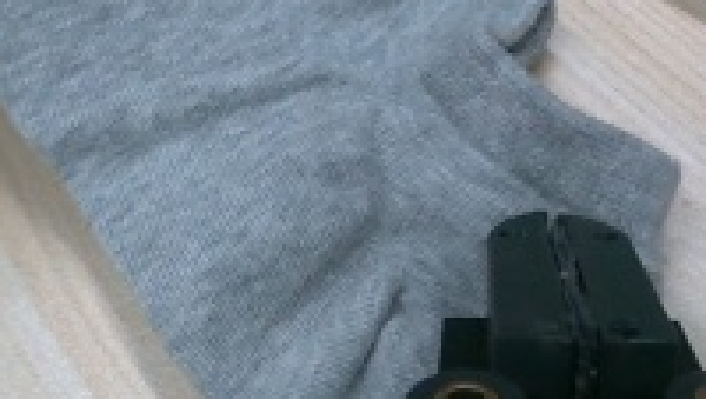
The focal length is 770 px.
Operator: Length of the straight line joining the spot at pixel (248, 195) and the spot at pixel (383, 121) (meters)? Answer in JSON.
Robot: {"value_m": 0.023}
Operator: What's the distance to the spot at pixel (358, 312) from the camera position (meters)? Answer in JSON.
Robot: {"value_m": 0.096}
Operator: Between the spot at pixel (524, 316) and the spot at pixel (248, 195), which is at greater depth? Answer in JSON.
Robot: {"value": "spot at pixel (248, 195)"}
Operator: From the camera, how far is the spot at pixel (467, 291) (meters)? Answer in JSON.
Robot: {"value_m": 0.096}
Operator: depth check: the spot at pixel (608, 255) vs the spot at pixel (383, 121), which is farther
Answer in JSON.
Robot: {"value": "spot at pixel (383, 121)"}
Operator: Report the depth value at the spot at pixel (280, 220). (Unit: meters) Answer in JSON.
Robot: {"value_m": 0.102}
